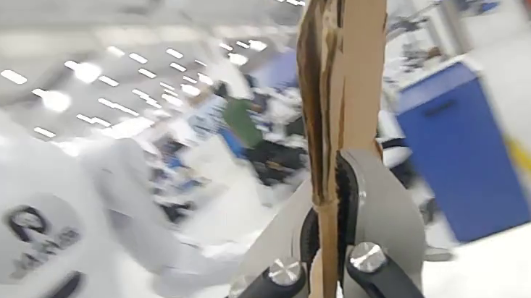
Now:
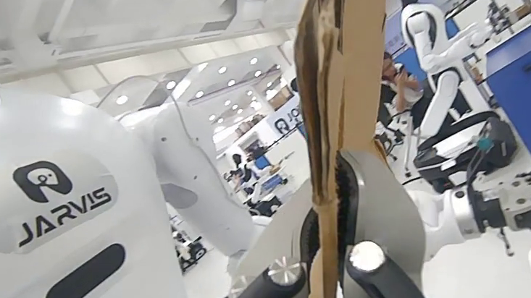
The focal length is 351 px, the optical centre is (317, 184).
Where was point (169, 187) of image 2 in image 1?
[108, 213]
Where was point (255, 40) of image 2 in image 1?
[178, 31]
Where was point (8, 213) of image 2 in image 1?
[1, 250]
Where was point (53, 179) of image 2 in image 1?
[37, 223]
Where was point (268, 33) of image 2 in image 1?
[193, 27]
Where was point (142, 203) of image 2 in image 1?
[100, 238]
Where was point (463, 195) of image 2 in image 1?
hidden
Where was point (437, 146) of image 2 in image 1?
hidden
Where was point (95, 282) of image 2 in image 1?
out of view
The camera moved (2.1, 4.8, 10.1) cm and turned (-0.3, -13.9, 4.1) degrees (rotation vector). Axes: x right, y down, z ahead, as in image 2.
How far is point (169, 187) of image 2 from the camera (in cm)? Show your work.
In image 1: (108, 213)
Lens distortion: too large to triangulate
Depth ≈ 48.7 cm
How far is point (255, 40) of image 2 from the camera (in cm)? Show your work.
In image 1: (178, 31)
Lens distortion: too large to triangulate
Depth ≈ 634.3 cm
